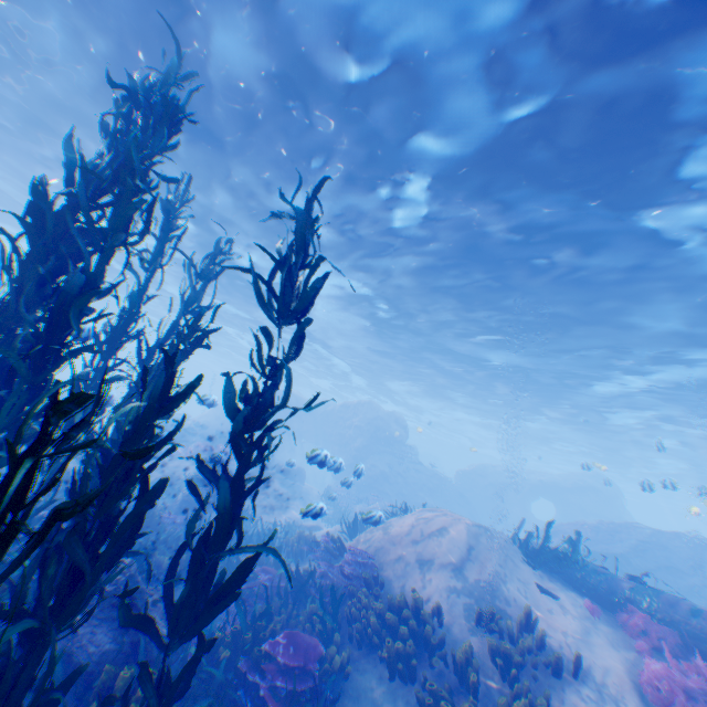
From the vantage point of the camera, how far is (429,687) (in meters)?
6.25

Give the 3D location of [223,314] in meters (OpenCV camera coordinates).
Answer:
(-11.03, -3.33, 30.03)

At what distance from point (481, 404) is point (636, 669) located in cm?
2660

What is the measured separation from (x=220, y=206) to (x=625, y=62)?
13919mm

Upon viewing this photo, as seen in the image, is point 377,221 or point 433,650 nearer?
point 433,650

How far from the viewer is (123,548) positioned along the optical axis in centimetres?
314

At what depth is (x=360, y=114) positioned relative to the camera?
944 cm

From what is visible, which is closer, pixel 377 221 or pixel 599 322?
pixel 377 221

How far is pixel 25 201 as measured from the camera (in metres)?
20.6

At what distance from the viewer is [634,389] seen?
20.2m

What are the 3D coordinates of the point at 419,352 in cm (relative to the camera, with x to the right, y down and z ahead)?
(464, -4, 2495)

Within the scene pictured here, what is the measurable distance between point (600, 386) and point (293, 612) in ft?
69.7

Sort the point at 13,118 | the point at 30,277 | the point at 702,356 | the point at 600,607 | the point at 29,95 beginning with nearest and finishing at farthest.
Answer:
the point at 30,277 → the point at 600,607 → the point at 29,95 → the point at 13,118 → the point at 702,356

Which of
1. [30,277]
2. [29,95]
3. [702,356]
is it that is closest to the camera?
[30,277]

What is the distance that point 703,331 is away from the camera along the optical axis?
13.7m

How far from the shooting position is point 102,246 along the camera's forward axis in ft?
13.3

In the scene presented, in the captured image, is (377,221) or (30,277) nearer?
(30,277)

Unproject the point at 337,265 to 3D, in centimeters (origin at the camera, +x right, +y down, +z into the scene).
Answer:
(-77, -425, 1709)

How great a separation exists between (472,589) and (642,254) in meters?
11.0

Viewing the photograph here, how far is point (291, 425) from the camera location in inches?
1264

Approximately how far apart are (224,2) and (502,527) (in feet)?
119

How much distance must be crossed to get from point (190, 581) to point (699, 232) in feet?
45.8

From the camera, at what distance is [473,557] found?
30.8 ft
